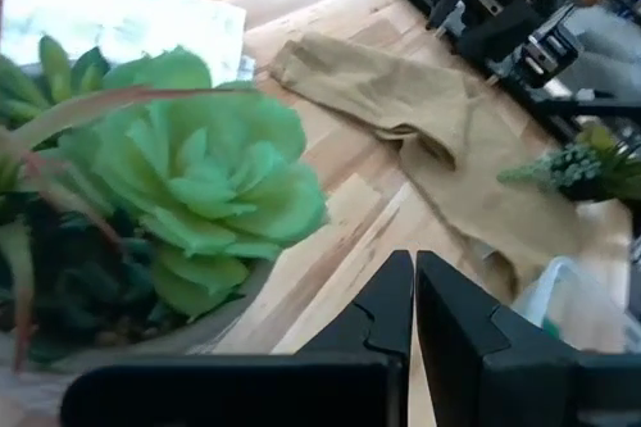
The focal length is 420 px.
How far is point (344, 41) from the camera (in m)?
0.474
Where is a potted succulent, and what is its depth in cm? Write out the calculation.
Pixel: (594, 171)
Opposite edges: (579, 202), (581, 132)
Size in the image = √((581 - 579)² + (202 - 132)²) = 70 px
Physical size ≈ 9.3 cm
Distance = focal length · physical size / size in the image = 420 · 9.3 / 70 = 55.8 cm
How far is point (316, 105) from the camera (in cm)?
41.5
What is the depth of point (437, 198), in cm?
43.7
